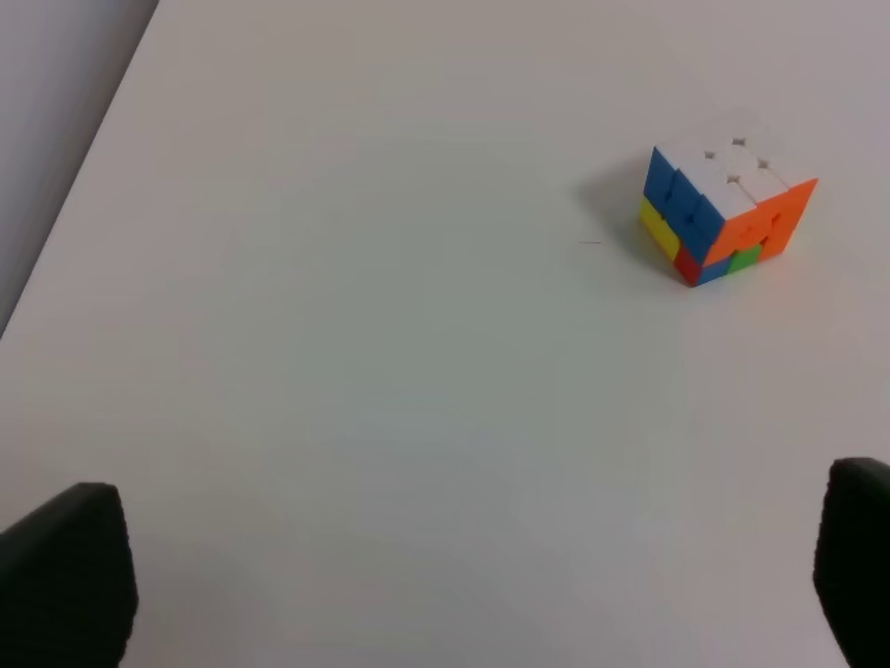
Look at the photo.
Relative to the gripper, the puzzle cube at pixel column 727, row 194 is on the right.
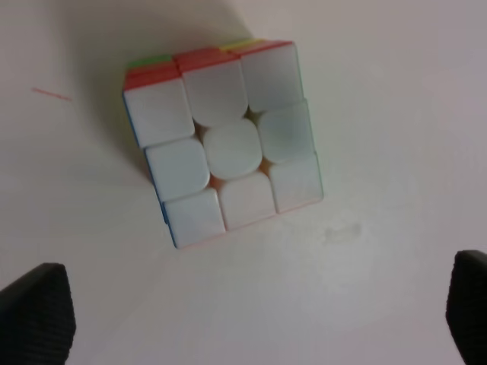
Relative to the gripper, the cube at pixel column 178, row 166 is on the left.
